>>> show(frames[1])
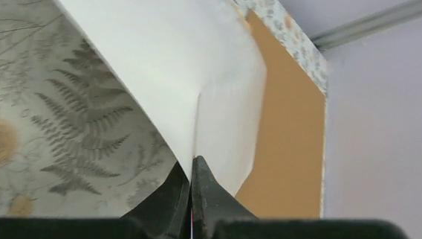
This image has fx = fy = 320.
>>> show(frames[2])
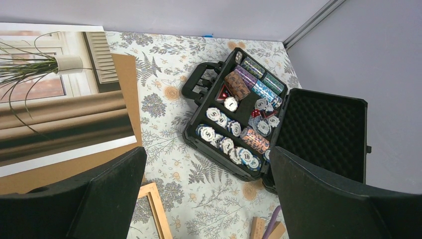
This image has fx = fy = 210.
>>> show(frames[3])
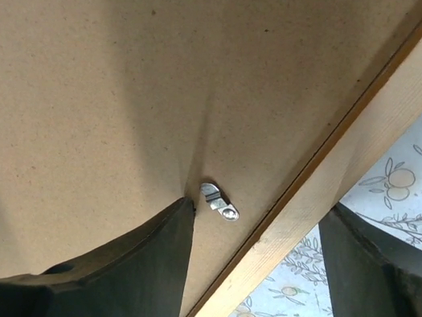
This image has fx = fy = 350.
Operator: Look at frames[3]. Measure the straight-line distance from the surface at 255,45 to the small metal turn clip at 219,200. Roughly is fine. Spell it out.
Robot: Sixty-six millimetres
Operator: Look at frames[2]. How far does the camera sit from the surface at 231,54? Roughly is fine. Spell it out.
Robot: Six hundred eight millimetres
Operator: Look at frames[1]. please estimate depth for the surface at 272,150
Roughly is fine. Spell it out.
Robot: Five hundred forty-one millimetres
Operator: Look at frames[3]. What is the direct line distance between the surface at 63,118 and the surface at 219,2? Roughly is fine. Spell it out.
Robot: Seventy-eight millimetres
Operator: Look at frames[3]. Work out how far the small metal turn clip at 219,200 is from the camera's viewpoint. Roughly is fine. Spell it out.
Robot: One hundred forty-five millimetres
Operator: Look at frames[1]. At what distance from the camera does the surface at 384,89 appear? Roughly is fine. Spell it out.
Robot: Six hundred seventy-eight millimetres
